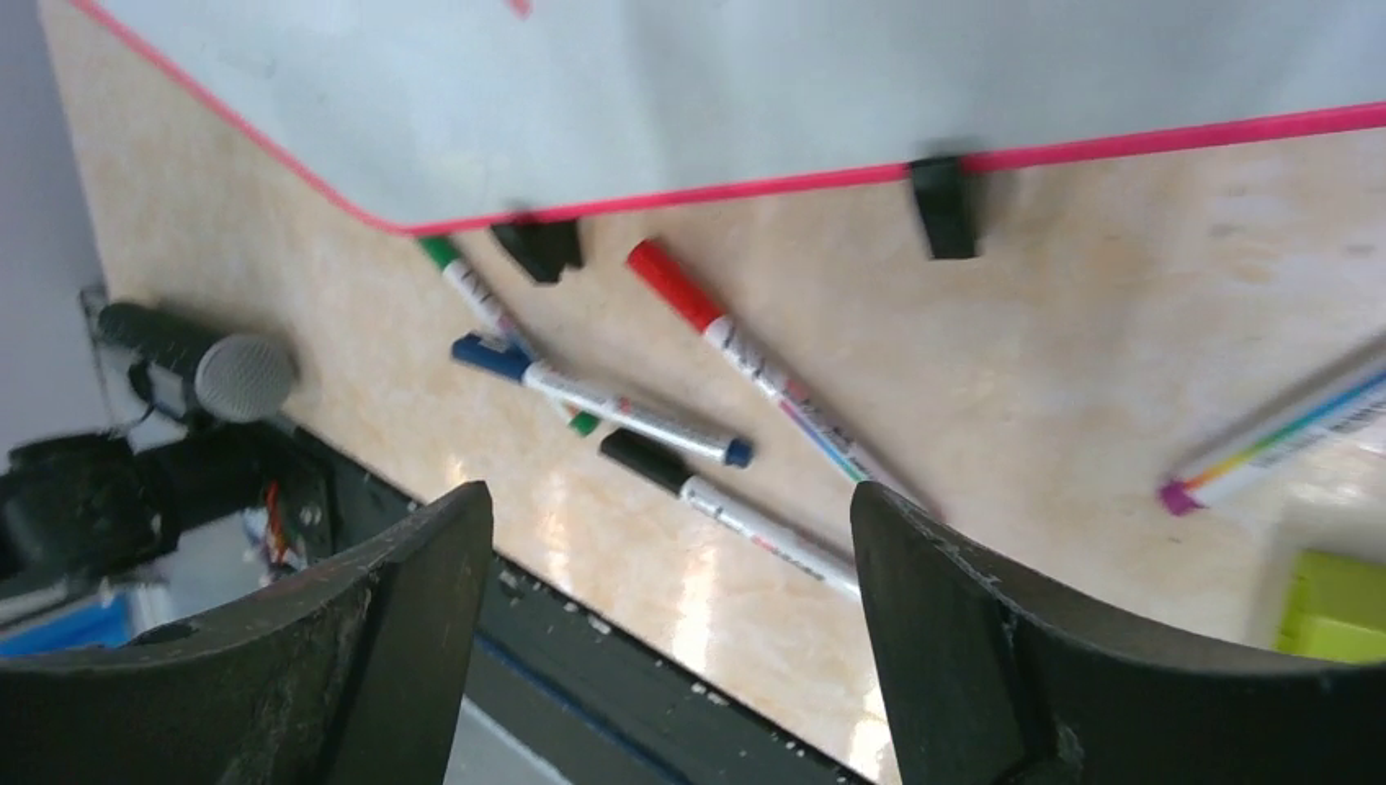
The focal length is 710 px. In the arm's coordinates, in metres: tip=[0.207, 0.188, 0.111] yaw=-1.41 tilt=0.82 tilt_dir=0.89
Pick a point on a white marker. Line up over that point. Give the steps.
White marker: at (487, 355)
Going straight down, the gripper lands at: (857, 388)
Error right in the picture ≈ -0.155 m
Error up in the picture ≈ -0.007 m, ignoring height (the point only appears above the landing spot because of the viewpoint)
Picture right, in the arm's axes = (cos(yaw), sin(yaw)) = (cos(-1.41), sin(-1.41)) = (0.160, -0.987)
Picture up, in the arm's axes = (-sin(yaw), cos(yaw)) = (0.987, 0.160)
Move = error right × picture right + error up × picture up = -0.155 × (0.160, -0.987) + (-0.007) × (0.987, 0.160) = (-0.032, 0.152) m
New position = tip + move = (0.207, 0.188) + (-0.032, 0.152) = (0.175, 0.340) m
Distance to move = √((-0.032)² + 0.152²) = 0.155 m
Lined up before moving (within 0.02 m)? 0.155 ≥ 0.02, so no
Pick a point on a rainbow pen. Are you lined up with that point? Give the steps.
Rainbow pen: at (1344, 404)
Going straight down, the gripper lands at: (857, 388)
Error right in the picture ≈ 0.115 m
Error up in the picture ≈ 0.018 m, ignoring height (the point only appears below the landing spot because of the viewpoint)
Picture right, in the arm's axes = (cos(yaw), sin(yaw)) = (cos(-1.41), sin(-1.41)) = (0.160, -0.987)
Picture up, in the arm's axes = (-sin(yaw), cos(yaw)) = (0.987, 0.160)
Move = error right × picture right + error up × picture up = 0.115 × (0.160, -0.987) + 0.018 × (0.987, 0.160) = (0.036, -0.111) m
New position = tip + move = (0.207, 0.188) + (0.036, -0.111) = (0.243, 0.077) m
Distance to move = √(0.036² + (-0.111)²) = 0.117 m
Lined up (within 0.02 m)? 0.117 ≥ 0.02, so no
